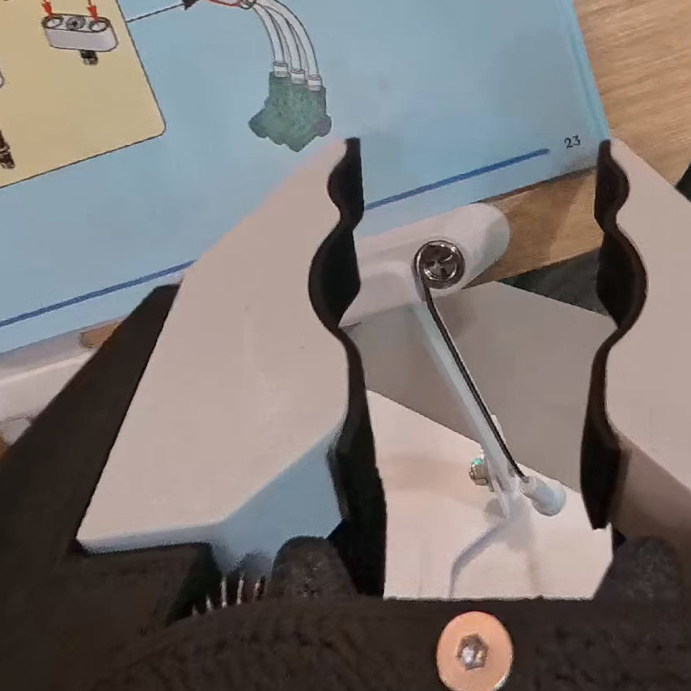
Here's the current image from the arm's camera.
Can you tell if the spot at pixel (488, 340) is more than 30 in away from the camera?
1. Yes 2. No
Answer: 2.
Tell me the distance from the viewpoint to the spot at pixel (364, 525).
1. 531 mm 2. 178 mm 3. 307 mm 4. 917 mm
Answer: 3.
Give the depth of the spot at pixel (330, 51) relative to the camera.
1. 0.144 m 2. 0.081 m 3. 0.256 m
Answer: 1.
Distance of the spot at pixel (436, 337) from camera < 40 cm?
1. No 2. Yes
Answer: 2.
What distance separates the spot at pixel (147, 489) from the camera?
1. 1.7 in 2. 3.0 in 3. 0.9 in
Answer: 2.
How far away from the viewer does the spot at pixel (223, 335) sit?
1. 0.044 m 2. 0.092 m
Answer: 2.
